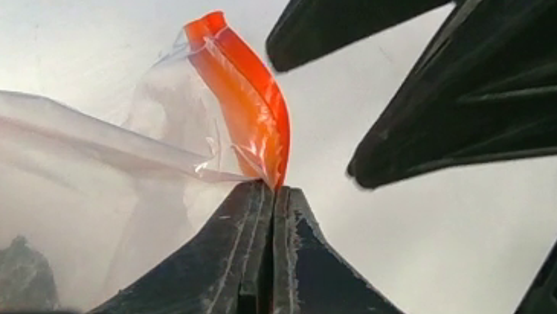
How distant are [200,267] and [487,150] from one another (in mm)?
127

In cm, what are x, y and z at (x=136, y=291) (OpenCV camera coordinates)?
(-1.8, 1.8, 8.8)

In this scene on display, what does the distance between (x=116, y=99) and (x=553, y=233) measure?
1.219ft

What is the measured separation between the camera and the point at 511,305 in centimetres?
48.9

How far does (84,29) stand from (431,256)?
0.287m

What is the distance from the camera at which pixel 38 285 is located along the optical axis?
32.2 centimetres

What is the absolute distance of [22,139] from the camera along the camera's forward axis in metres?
0.350

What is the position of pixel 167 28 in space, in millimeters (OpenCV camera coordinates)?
(-79, -92, 468)

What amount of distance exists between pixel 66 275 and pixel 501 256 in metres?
0.329

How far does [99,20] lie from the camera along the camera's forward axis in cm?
44.4

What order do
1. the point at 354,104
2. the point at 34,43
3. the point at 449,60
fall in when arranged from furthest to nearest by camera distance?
1. the point at 354,104
2. the point at 34,43
3. the point at 449,60

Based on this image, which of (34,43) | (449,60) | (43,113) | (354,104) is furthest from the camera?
(354,104)

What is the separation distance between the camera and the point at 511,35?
17.4cm

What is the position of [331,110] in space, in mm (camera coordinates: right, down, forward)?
(41, -36, 502)

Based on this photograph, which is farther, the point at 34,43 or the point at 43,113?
the point at 34,43

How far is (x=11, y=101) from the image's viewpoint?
0.369 m

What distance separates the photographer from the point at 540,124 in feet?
0.646

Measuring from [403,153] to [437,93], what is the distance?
21 millimetres

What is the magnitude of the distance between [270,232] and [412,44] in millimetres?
498

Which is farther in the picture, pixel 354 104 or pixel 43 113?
pixel 354 104

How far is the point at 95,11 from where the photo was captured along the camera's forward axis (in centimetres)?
44.6

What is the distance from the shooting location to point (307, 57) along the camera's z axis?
247 mm

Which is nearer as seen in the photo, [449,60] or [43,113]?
[449,60]
